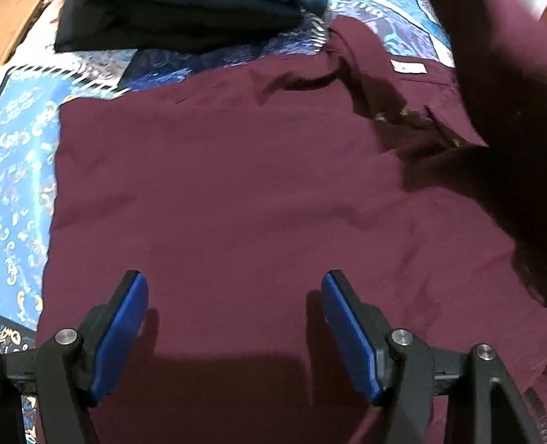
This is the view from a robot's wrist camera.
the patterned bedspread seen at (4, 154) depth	0.16 m
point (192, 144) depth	0.18 m
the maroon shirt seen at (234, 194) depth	0.17 m
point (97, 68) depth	0.21 m
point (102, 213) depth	0.16 m
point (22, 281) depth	0.16 m
